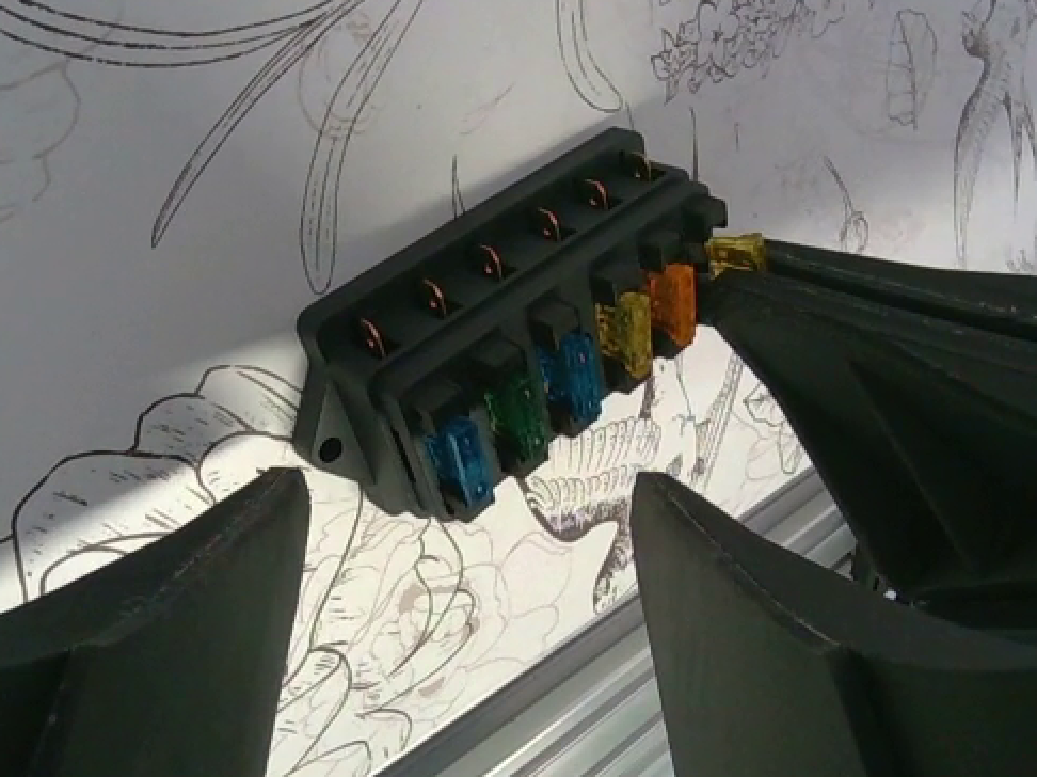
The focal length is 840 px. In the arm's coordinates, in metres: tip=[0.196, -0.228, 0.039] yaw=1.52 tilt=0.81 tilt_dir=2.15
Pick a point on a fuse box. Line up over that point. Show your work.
Fuse box: pixel (508, 329)
Where the gripper would land: (415, 468)
Gap right in the image ≈ 0.024 m
Gap up in the image ≈ 0.021 m
Image right, in the arm's axes = (cos(yaw), sin(yaw)) = (cos(1.52), sin(1.52)) = (0.051, 0.999)
Image up, in the arm's axes = (-sin(yaw), cos(yaw)) = (-0.999, 0.051)
Move = gap right · image right + gap up · image up = 0.024 · (0.051, 0.999) + 0.021 · (-0.999, 0.051) = (-0.020, 0.025) m
Goal = tip + move = (0.196, -0.228) + (-0.020, 0.025) = (0.176, -0.203) m
Distance to move = √((-0.020)² + 0.025²) = 0.032 m
Lined up to begin with (within 0.02 m)? 0.032 ≥ 0.02, so no
